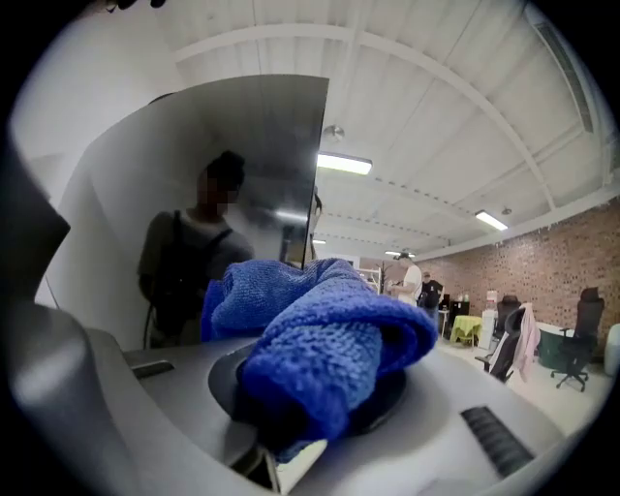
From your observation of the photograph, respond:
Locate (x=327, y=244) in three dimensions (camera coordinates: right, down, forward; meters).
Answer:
(0.500, -0.149, 4.387)

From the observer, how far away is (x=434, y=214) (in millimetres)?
2588

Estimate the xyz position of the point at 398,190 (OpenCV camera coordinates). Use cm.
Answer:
(150.3, -102.2, 220.7)

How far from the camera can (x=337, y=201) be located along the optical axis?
288.1cm

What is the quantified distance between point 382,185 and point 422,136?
1.033m

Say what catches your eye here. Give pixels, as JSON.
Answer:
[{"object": "screen", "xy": [281, 165]}, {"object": "bunched blue microfibre cloth", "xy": [320, 339]}]

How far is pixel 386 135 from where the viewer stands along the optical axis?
133.9cm

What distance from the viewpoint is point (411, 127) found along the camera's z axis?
114.6 centimetres

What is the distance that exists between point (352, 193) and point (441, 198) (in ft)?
5.557

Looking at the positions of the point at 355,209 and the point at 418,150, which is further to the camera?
the point at 355,209

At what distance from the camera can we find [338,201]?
287.5 centimetres

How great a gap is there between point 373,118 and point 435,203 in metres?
2.105

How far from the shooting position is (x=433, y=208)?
2422 mm

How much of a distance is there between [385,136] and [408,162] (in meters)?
0.556

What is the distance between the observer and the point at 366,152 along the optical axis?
1.652 meters

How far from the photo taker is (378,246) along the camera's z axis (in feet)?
14.546
